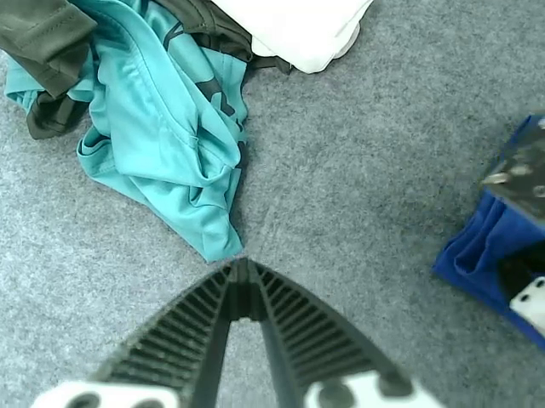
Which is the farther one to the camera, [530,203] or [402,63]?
[402,63]

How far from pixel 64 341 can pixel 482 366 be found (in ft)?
1.017

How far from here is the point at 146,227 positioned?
0.300 m

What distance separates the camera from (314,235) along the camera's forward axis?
0.292 metres

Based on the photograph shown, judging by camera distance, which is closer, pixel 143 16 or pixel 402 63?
pixel 143 16

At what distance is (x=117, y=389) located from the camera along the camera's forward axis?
0.246ft

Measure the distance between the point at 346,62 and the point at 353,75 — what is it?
12mm

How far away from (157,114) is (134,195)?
2.60 inches

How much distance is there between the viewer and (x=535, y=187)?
13.9 centimetres

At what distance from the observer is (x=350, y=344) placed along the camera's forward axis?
0.089 meters

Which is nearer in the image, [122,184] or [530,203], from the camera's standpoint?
[530,203]

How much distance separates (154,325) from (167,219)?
0.186m

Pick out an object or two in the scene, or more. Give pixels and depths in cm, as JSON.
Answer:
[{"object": "crumpled teal shirt", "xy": [162, 128], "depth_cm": 26.6}]

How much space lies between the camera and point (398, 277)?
286mm

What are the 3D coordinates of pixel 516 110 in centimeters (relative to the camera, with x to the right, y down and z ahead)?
(18.8, -7.2, 29.5)

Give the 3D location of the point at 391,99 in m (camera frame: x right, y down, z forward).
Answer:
(0.094, -0.082, 0.301)

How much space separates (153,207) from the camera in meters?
0.292

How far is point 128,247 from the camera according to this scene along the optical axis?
299 mm
